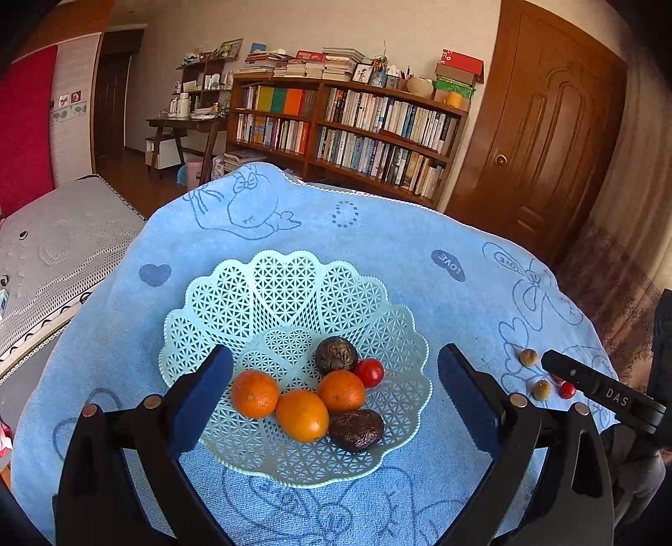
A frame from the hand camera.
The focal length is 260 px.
**Less than 300 cm from the camera: is that where the spot at pixel (460, 185) is? True or false?**
true

**From the viewpoint of this shot, is the basket near (269, 294) under 10 cm away? True or false?**
false

**How much deeper does the spot at pixel (318, 135) sit in the image than the spot at pixel (254, 365)?**
approx. 121.7 cm

**What's the distance to the spot at pixel (394, 203) from the camera position?**
approx. 51.5 cm

